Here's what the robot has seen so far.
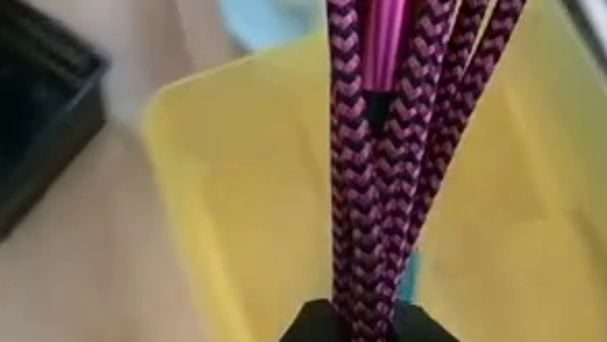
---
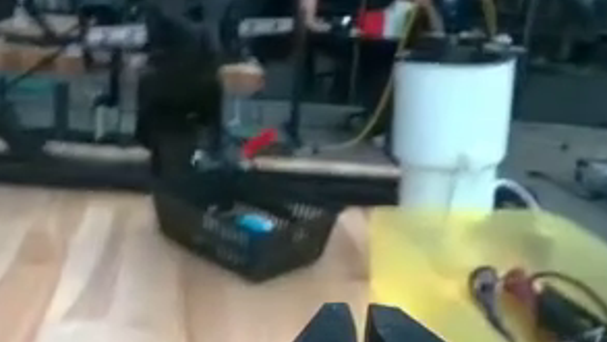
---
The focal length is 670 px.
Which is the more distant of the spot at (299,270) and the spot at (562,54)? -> The spot at (562,54)
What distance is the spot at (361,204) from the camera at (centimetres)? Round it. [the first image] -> 9 cm
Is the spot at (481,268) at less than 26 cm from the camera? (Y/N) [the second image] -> N
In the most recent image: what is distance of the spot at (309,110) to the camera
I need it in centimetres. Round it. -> 432 cm
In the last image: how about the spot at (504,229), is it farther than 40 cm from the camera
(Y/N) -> Y
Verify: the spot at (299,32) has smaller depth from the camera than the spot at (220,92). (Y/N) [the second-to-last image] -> N
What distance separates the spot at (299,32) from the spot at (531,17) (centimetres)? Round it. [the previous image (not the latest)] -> 11 cm
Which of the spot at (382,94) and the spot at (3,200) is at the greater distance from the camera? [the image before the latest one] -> The spot at (3,200)
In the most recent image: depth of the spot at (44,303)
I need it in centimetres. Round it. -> 48 cm
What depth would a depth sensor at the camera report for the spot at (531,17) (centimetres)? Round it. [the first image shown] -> 30 cm
